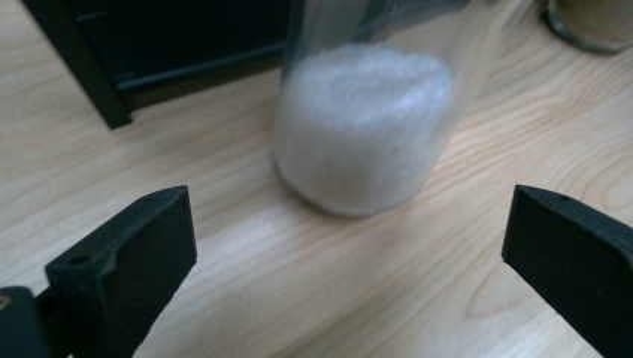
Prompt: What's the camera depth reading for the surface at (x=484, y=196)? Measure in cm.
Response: I'd estimate 16.9 centimetres.

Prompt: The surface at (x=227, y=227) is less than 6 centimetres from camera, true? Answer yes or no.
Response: no

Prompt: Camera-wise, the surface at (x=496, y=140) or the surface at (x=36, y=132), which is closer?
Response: The surface at (x=36, y=132), by the look of it.

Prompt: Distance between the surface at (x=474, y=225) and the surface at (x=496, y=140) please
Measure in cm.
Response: ~6.2 centimetres

